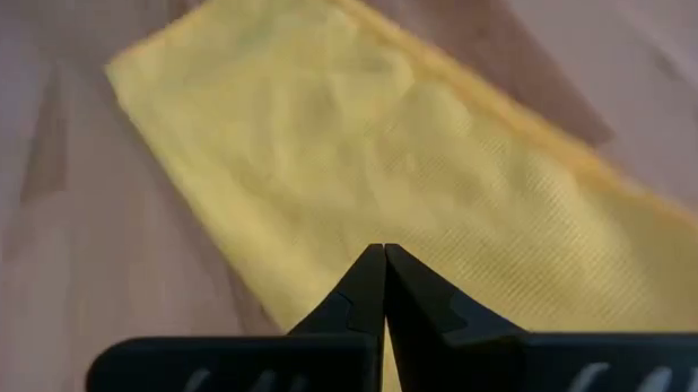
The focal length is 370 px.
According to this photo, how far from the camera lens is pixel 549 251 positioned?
0.145 meters

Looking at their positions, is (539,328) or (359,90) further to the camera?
(359,90)

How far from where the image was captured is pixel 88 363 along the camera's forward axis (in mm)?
163

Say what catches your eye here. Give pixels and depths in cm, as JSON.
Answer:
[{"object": "yellow weave", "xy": [368, 139], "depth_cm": 18.1}]

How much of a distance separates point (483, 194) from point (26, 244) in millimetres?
238

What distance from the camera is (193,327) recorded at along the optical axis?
0.160 metres

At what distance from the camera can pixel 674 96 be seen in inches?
6.29

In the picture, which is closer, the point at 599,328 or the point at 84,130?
the point at 599,328

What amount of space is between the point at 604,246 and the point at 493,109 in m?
0.076

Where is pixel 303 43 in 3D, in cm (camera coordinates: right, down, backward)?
(-2.7, -9.0, -21.6)

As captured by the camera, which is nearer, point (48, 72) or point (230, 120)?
point (230, 120)

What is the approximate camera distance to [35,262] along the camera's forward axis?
190 mm

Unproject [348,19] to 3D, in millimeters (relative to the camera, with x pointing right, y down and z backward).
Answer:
(0, -104, -216)

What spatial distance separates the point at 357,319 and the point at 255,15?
8.97 inches

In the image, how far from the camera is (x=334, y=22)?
0.713 ft

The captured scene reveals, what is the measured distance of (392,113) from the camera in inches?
7.26

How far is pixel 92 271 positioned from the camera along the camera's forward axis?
18.2 cm

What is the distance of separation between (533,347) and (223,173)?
0.178m
